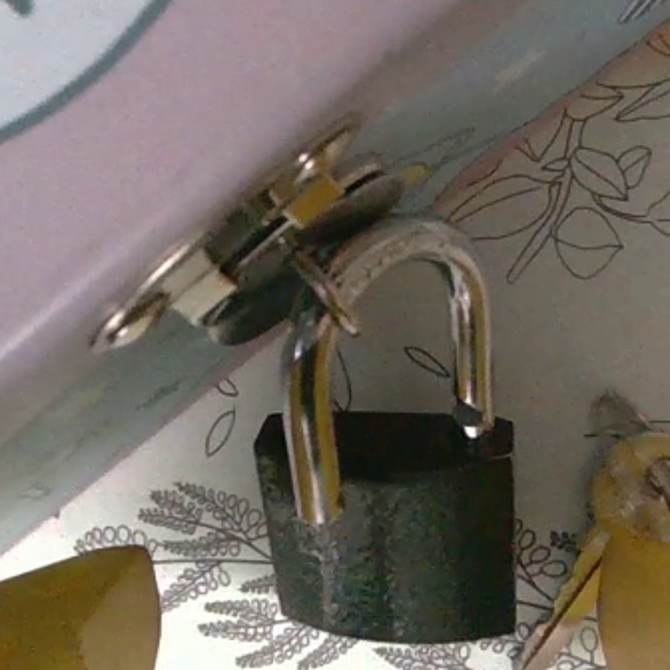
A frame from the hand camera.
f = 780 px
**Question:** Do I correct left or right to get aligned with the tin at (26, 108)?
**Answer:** Left.

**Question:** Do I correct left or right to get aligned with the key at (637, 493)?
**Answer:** Right.

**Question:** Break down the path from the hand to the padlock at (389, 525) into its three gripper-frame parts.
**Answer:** Right: 0.001 meters / up: 0.006 meters / forward: 0.003 meters.

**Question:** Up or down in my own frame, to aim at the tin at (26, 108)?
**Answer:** Up.

